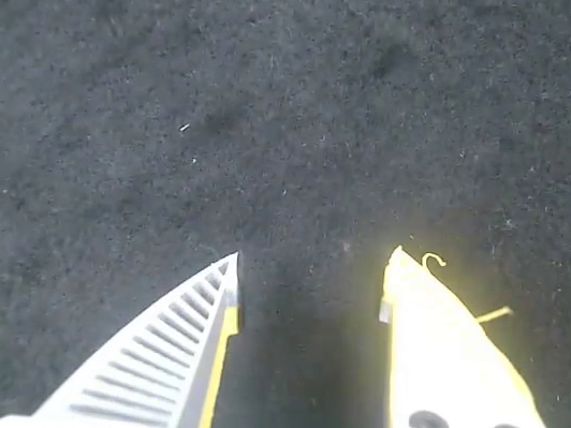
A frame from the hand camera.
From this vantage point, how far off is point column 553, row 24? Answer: From the look of it, point column 553, row 24 is 16.1 centimeters from the camera.
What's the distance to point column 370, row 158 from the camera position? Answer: Point column 370, row 158 lies at roughly 15.2 centimeters from the camera.
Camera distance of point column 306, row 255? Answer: Point column 306, row 255 appears at a camera distance of 14.9 centimeters.
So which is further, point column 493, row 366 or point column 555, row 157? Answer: Of the two, point column 493, row 366 and point column 555, row 157, the farther is point column 555, row 157.
